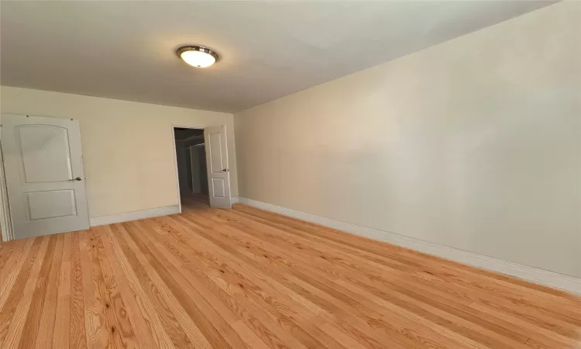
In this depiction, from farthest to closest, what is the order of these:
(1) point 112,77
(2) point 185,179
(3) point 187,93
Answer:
1. (2) point 185,179
2. (3) point 187,93
3. (1) point 112,77

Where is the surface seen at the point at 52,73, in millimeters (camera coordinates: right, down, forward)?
(-3217, -1365, 3162)

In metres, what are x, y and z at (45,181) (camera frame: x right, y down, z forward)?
(-4.11, 0.11, 3.93)

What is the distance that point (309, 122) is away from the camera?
4.19 m

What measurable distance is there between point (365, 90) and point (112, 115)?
469cm

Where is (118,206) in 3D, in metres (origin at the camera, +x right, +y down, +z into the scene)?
(-3.42, 0.64, 4.67)

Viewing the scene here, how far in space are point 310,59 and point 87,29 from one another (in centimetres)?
225

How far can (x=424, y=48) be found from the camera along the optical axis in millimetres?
2699

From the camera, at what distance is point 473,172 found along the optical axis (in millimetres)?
2434

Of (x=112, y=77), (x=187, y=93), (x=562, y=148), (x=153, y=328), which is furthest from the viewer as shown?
(x=187, y=93)

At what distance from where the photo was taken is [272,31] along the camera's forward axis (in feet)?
7.46

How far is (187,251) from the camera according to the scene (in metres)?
3.00

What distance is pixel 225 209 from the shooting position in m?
5.58

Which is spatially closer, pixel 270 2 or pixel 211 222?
pixel 270 2

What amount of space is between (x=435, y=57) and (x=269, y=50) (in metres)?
1.87

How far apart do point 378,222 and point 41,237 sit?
532 centimetres

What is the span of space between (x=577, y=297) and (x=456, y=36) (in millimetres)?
2568

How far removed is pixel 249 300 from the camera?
6.33ft

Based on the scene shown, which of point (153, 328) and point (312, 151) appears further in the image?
point (312, 151)

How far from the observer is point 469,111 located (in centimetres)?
242

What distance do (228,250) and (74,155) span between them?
3.46 meters

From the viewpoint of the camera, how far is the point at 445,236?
8.78 ft

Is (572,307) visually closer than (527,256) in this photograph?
Yes
